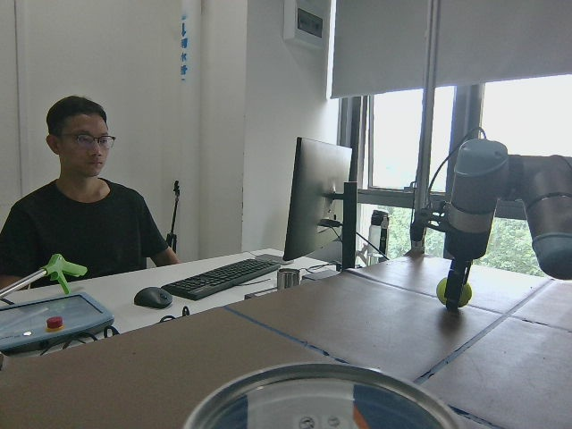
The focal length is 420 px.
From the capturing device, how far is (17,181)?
2.219 m

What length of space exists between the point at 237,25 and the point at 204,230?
125.7 cm

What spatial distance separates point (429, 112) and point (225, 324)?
3.140 feet

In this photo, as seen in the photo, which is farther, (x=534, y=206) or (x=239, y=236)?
(x=239, y=236)

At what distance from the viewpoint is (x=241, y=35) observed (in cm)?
235.3

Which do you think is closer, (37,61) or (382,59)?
(37,61)

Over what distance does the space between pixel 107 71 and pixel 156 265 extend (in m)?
1.455

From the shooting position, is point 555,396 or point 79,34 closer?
point 555,396

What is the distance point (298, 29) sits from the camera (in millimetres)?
2570

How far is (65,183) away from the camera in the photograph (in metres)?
1.427

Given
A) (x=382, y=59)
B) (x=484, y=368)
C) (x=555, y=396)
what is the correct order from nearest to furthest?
1. (x=555, y=396)
2. (x=484, y=368)
3. (x=382, y=59)

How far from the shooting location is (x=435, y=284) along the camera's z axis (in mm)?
1019

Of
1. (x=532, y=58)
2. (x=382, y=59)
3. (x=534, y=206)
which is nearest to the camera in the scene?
(x=534, y=206)

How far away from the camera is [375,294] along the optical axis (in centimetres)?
92.8

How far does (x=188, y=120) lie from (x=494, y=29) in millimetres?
1781

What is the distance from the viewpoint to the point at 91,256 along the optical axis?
4.679 feet

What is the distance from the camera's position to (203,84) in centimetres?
259.1

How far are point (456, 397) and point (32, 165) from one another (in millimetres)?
2412

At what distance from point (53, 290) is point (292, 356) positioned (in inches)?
33.94

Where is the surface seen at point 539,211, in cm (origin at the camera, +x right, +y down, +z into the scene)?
(38.5, -0.8, 63.2)

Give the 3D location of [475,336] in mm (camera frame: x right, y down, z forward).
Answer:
(325, 205, 712)

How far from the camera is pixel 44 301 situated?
101.1cm

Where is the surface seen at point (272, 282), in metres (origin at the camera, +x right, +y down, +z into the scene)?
(-0.046, 0.211, 1.332)
